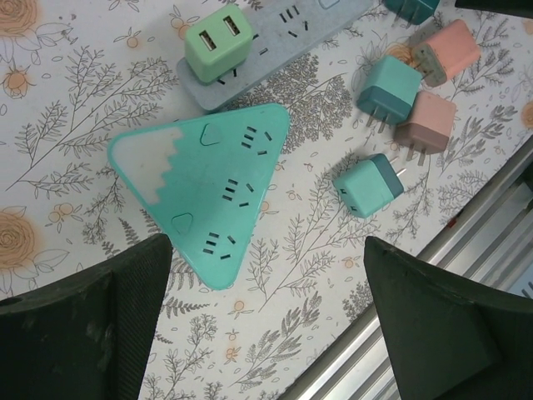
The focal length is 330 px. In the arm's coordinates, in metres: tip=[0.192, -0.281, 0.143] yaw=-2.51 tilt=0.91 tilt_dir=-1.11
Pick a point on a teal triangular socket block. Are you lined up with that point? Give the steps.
Teal triangular socket block: at (200, 187)
Where the gripper would land if lowered straight down: (239, 227)
Gap right in the image ≈ -0.029 m
Gap up in the image ≈ 0.030 m
Image right, in the arm's axes = (cos(yaw), sin(yaw)) = (cos(-2.51), sin(-2.51)) = (-0.807, -0.590)
Image up, in the arm's axes = (-sin(yaw), cos(yaw)) = (0.590, -0.807)
Move = gap right × image right + gap up × image up = -0.029 × (-0.807, -0.590) + 0.030 × (0.590, -0.807) = (0.041, -0.007) m
Target = tip + move = (0.192, -0.281) + (0.041, -0.007) = (0.233, -0.288) m
Length of the move = √(0.041² + (-0.007)²) = 0.042 m
Lined up (within 0.02 m)? 0.042 ≥ 0.02, so no
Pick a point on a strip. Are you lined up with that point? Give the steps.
Strip: at (279, 37)
Where the gripper would land if lowered straight down: (239, 227)
Gap right in the image ≈ 0.031 m
Gap up in the image ≈ 0.148 m
Image right, in the arm's axes = (cos(yaw), sin(yaw)) = (cos(-2.51), sin(-2.51)) = (-0.807, -0.590)
Image up, in the arm's axes = (-sin(yaw), cos(yaw)) = (0.590, -0.807)
Move = gap right × image right + gap up × image up = 0.031 × (-0.807, -0.590) + 0.148 × (0.590, -0.807) = (0.062, -0.138) m
Target = tip + move = (0.192, -0.281) + (0.062, -0.138) = (0.254, -0.419) m
Length of the move = √(0.062² + (-0.138)²) = 0.151 m
Lined up (within 0.02 m)? 0.151 ≥ 0.02, so no
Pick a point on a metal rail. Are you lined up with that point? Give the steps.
Metal rail: at (466, 250)
Where the gripper would land if lowered straight down: (239, 227)
Gap right in the image ≈ 0.236 m
Gap up in the image ≈ -0.029 m
Image right, in the arm's axes = (cos(yaw), sin(yaw)) = (cos(-2.51), sin(-2.51)) = (-0.807, -0.590)
Image up, in the arm's axes = (-sin(yaw), cos(yaw)) = (0.590, -0.807)
Move = gap right × image right + gap up × image up = 0.236 × (-0.807, -0.590) + (-0.029) × (0.590, -0.807) = (-0.208, -0.116) m
Target = tip + move = (0.192, -0.281) + (-0.208, -0.116) = (-0.016, -0.397) m
Length of the move = √((-0.208)² + (-0.116)²) = 0.238 m
Lined up (within 0.02 m)? 0.238 ≥ 0.02, so no
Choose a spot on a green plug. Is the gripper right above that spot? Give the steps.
Green plug: at (218, 42)
Where the gripper would land if lowered straight down: (239, 227)
Gap right in the image ≈ -0.019 m
Gap up in the image ≈ 0.117 m
Image right, in the arm's axes = (cos(yaw), sin(yaw)) = (cos(-2.51), sin(-2.51)) = (-0.807, -0.590)
Image up, in the arm's axes = (-sin(yaw), cos(yaw)) = (0.590, -0.807)
Move = gap right × image right + gap up × image up = -0.019 × (-0.807, -0.590) + 0.117 × (0.590, -0.807) = (0.084, -0.083) m
Target = tip + move = (0.192, -0.281) + (0.084, -0.083) = (0.276, -0.364) m
Length of the move = √(0.084² + (-0.083)²) = 0.118 m
Lined up (within 0.02 m)? 0.118 ≥ 0.02, so no
